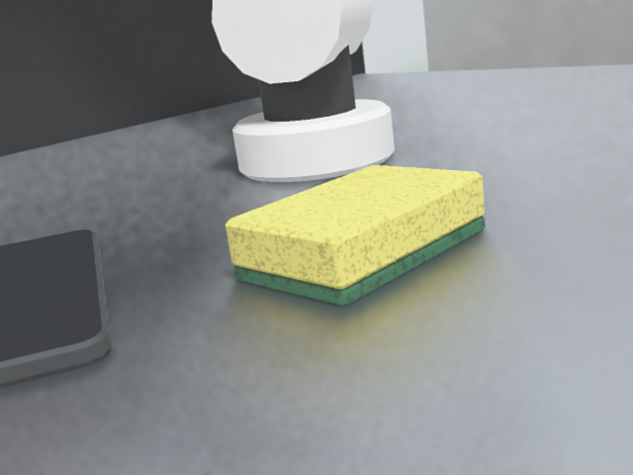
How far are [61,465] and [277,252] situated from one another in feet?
0.379

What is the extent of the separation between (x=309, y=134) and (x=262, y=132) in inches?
1.22

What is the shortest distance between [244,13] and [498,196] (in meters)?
0.190

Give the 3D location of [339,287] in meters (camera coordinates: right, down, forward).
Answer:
(0.008, 0.018, 0.262)

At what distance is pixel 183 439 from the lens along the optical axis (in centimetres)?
19.3

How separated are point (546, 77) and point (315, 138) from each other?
0.417 m

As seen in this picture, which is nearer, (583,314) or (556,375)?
(556,375)

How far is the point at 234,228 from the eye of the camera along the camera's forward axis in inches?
11.52

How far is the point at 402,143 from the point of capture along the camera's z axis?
1.750 feet

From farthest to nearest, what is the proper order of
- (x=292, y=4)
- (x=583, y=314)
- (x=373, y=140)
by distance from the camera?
(x=373, y=140) → (x=292, y=4) → (x=583, y=314)

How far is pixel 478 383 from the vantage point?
0.201m

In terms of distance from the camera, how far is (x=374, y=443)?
180mm

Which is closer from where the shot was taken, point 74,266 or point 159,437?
point 159,437

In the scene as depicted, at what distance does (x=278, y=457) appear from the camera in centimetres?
18.0

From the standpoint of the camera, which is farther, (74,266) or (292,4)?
(292,4)

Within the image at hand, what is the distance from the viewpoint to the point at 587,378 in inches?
7.72

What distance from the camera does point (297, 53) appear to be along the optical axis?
0.441m

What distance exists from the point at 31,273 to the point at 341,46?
236 mm

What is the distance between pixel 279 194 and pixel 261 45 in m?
0.092

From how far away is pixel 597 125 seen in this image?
0.507 metres

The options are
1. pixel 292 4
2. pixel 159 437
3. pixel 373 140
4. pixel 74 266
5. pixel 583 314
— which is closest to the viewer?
pixel 159 437

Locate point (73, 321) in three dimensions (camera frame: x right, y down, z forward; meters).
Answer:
(-0.086, 0.030, 0.262)

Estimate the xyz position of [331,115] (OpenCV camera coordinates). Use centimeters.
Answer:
(1.0, -7.8, 46.9)
